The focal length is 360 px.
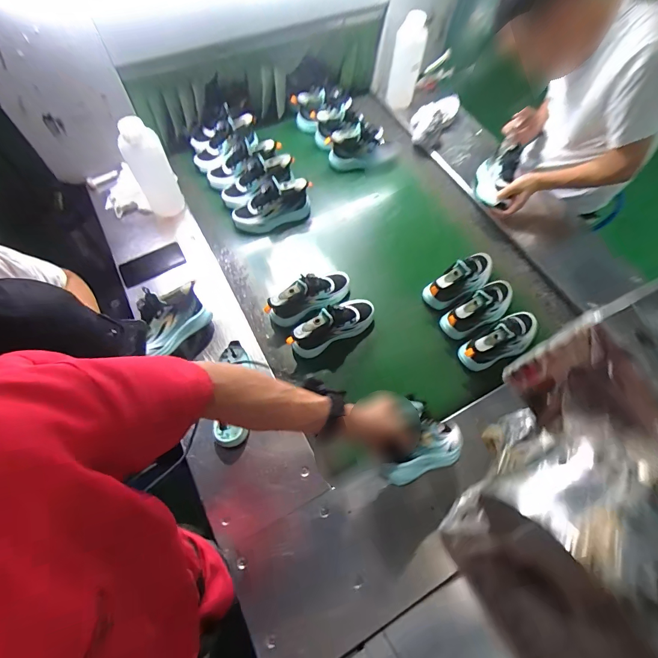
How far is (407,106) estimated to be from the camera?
1.219m

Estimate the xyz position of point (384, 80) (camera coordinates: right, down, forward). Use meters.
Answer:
(0.185, -0.825, 1.187)

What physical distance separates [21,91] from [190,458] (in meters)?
0.971

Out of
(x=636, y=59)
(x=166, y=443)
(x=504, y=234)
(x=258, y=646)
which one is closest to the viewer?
(x=166, y=443)

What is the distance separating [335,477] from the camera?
0.568 meters

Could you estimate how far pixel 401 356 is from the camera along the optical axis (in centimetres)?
95.1

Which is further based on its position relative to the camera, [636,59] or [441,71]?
[441,71]

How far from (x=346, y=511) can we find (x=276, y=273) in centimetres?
74.0

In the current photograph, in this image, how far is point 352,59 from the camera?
3.885 ft

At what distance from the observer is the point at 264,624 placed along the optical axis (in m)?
0.635

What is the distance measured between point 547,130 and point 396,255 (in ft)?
2.125

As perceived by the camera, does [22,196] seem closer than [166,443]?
No

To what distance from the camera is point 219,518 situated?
0.708m

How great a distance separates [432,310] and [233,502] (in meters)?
0.669

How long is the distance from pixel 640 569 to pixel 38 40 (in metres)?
1.238

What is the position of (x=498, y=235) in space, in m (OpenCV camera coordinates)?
(0.505, -0.278, 1.064)

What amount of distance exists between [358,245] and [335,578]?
865 millimetres

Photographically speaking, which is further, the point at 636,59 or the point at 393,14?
the point at 393,14

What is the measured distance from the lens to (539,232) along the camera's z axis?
1.150m

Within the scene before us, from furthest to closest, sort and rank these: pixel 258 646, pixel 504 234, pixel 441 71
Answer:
pixel 441 71, pixel 504 234, pixel 258 646

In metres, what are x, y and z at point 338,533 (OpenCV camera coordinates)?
(0.018, 0.396, 0.691)

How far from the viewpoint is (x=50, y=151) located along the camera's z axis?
3.175 feet

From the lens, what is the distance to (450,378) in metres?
0.887
